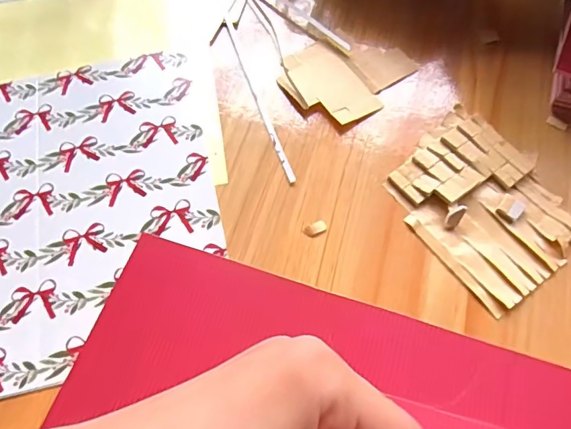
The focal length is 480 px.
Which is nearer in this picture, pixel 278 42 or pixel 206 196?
pixel 206 196

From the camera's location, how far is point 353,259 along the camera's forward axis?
0.219 m

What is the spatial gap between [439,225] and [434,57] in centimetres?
10.9

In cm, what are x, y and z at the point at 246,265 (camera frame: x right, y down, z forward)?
(-1.8, 2.4, 21.9)

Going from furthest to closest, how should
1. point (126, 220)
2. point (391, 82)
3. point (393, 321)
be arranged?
point (391, 82) > point (126, 220) > point (393, 321)

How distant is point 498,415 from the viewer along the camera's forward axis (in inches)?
7.41

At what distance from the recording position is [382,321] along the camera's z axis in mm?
206

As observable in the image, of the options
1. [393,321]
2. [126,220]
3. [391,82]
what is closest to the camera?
[393,321]

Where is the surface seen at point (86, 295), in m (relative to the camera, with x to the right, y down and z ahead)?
(-0.089, 0.036, 0.212)

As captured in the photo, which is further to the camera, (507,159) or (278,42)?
(278,42)

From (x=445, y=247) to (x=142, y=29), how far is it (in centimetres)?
21.4

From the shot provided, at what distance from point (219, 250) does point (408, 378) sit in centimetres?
9.9

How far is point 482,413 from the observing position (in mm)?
189

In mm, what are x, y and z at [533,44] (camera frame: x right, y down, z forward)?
(143, -98, 276)

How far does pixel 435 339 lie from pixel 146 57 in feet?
0.710

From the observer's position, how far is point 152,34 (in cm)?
28.4

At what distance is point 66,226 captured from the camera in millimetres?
229

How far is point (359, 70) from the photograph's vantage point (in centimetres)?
27.0

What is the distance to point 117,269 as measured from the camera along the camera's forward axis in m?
0.218

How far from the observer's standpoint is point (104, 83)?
0.267m

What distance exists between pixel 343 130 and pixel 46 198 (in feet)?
0.505

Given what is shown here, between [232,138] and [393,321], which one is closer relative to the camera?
[393,321]
